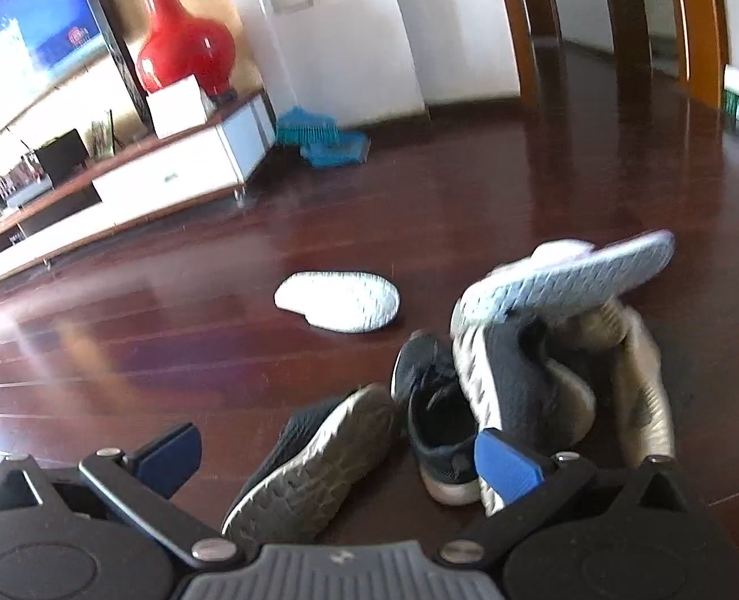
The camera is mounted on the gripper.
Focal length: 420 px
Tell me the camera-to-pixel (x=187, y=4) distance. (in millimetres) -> Depth: 1119mm.
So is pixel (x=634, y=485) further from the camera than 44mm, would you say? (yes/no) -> Yes
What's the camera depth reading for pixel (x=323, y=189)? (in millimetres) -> About 952mm.
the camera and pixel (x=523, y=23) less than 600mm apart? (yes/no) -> No
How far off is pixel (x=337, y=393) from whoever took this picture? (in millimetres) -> About 519mm.
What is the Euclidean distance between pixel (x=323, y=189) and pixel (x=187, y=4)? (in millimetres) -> About 976mm.
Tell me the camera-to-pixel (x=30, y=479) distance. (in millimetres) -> 57mm, roughly.
